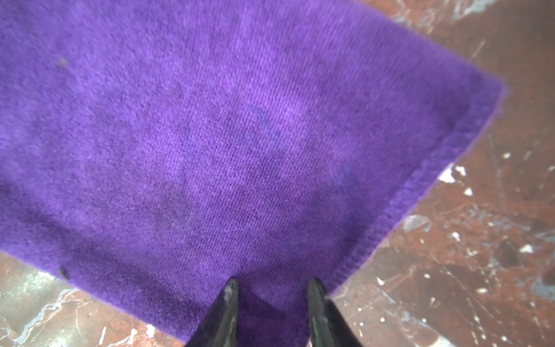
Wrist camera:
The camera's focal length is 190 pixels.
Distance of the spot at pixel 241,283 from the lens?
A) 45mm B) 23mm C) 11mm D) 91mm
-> D
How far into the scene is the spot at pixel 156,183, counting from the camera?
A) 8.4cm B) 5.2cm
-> A
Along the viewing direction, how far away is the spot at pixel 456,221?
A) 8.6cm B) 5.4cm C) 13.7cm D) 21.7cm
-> A
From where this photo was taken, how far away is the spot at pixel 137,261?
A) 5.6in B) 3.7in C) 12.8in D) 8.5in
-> B
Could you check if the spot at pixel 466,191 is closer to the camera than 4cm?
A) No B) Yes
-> A
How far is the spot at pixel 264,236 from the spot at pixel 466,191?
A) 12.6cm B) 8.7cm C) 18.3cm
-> B
